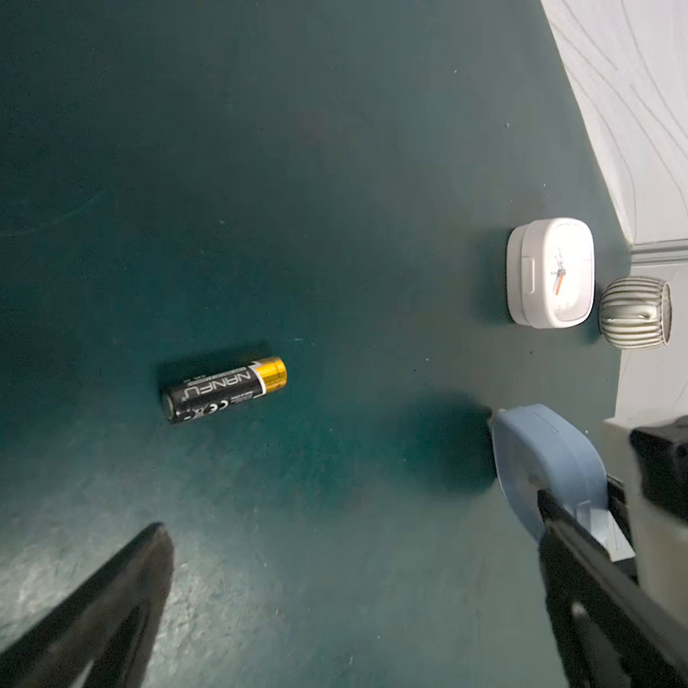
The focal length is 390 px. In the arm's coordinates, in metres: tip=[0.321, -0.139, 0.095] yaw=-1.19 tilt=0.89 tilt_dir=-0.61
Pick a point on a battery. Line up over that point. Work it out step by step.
Battery: at (206, 395)
Where the gripper would land: (206, 463)
Offset right in the image ≈ -0.003 m
Offset up in the image ≈ 0.027 m
Image right, in the arm's axes = (cos(yaw), sin(yaw)) = (cos(-1.19), sin(-1.19)) = (0.372, -0.928)
Image up, in the arm's axes = (-sin(yaw), cos(yaw)) = (0.928, 0.372)
Move = offset right × image right + offset up × image up = -0.003 × (0.372, -0.928) + 0.027 × (0.928, 0.372) = (0.024, 0.013) m
Goal = tip + move = (0.321, -0.139) + (0.024, 0.013) = (0.345, -0.126) m
Distance to move = √(0.024² + 0.013²) = 0.027 m
Lined up before the move (within 0.02 m)? 0.027 ≥ 0.02, so no
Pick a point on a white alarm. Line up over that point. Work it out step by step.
White alarm: at (550, 249)
Where the gripper would land: (206, 463)
Offset right in the image ≈ 0.275 m
Offset up in the image ≈ 0.108 m
Image right, in the arm's axes = (cos(yaw), sin(yaw)) = (cos(-1.19), sin(-1.19)) = (0.372, -0.928)
Image up, in the arm's axes = (-sin(yaw), cos(yaw)) = (0.928, 0.372)
Move = offset right × image right + offset up × image up = 0.275 × (0.372, -0.928) + 0.108 × (0.928, 0.372) = (0.203, -0.215) m
Goal = tip + move = (0.321, -0.139) + (0.203, -0.215) = (0.524, -0.354) m
Distance to move = √(0.203² + (-0.215)²) = 0.296 m
Lined up before the move (within 0.02 m)? 0.296 ≥ 0.02, so no
